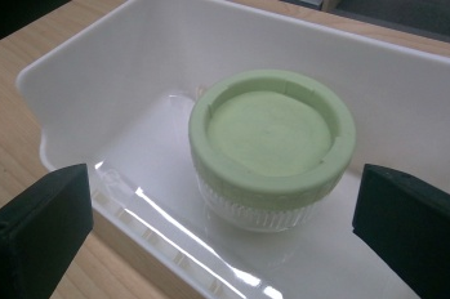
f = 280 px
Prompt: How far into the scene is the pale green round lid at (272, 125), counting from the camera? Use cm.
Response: 14.7 cm

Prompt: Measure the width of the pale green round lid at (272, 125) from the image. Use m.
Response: 0.076 m

